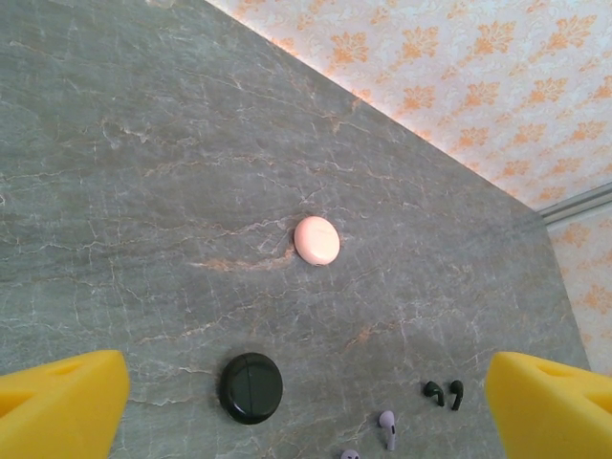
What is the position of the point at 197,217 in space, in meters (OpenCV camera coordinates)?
(-0.088, -0.011, 0.317)

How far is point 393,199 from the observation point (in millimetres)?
498

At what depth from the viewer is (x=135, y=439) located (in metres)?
0.23

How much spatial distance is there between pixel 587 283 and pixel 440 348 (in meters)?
0.53

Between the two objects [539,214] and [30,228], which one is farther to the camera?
[539,214]

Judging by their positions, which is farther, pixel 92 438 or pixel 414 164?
pixel 414 164

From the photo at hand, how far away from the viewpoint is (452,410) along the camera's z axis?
41.2 centimetres

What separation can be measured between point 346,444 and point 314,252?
168 millimetres

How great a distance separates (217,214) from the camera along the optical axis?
33.0 centimetres

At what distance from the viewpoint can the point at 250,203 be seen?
1.167 feet

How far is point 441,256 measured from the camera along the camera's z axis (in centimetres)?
51.5

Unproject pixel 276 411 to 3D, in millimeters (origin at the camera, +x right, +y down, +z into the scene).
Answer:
(-19, 142, 293)

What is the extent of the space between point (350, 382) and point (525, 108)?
1.703 ft

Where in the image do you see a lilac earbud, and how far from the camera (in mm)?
[387,428], 341 mm

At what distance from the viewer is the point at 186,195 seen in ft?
1.05

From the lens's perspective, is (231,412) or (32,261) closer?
(32,261)

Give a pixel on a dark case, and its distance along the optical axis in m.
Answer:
(251, 387), 0.269 m

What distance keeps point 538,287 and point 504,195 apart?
183mm

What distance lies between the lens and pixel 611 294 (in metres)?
0.72

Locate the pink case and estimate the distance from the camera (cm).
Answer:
[316, 238], 36.2 cm
